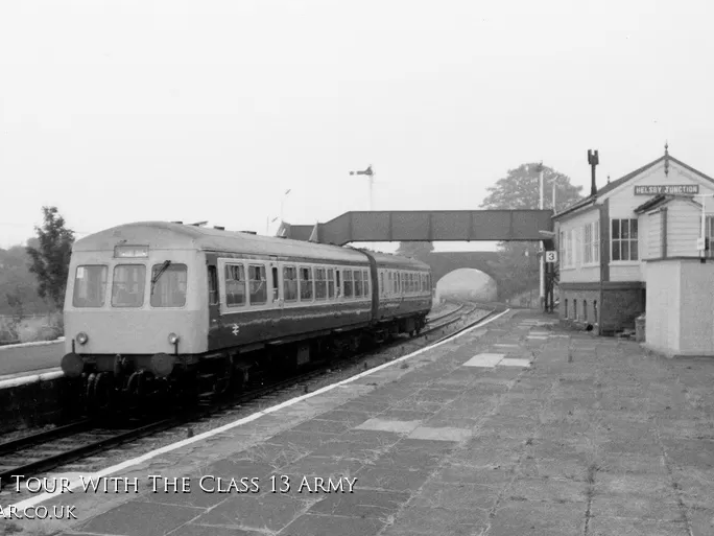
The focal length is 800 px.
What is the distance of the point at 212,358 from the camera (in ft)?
42.5

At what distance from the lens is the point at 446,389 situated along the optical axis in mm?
13188

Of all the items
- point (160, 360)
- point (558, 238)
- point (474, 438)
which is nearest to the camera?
point (474, 438)

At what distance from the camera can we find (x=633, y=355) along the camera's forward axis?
18.7m

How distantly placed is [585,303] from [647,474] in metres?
21.7

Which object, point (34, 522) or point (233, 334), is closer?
point (34, 522)

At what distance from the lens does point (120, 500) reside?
21.3ft

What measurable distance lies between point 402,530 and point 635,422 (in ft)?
17.5

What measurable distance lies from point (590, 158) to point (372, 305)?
17343 mm

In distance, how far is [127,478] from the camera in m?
7.12

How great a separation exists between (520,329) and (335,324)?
1109 cm

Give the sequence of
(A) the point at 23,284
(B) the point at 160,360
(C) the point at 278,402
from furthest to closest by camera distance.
(A) the point at 23,284 → (C) the point at 278,402 → (B) the point at 160,360

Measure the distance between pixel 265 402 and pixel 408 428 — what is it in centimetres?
475

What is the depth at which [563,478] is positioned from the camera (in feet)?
24.2

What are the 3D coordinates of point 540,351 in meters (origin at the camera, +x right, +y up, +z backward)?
(4.52, -2.06, -19.86)

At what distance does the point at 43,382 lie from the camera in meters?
12.2

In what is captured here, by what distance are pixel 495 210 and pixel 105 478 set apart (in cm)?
3416

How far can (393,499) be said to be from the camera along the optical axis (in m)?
6.65

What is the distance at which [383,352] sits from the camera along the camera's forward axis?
23855 mm

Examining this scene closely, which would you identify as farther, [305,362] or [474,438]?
[305,362]

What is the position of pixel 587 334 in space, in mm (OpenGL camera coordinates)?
(7379, -2144, -25823)

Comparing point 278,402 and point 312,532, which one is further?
point 278,402

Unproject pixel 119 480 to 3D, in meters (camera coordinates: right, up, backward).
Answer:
(-2.10, -1.88, -7.04)
